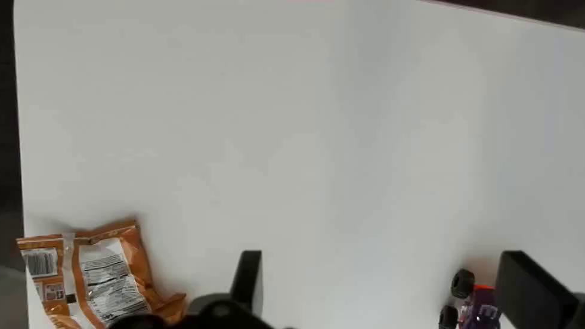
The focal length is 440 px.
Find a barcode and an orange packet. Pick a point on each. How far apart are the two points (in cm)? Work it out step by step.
Barcode: pixel (40, 258), depth ≈ 48.1 cm
Orange packet: pixel (88, 269), depth ≈ 47.5 cm
Gap across the image ≈ 5.7 cm
Depth gap = 48.1 - 47.5 = 0.6 cm
Distance = sqrt(gap across the image^2 + depth gap^2) = sqrt(5.7^2 + 0.6^2) = 5.7 cm
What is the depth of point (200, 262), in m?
0.477
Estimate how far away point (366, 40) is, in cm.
37.1
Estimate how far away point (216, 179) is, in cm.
44.1
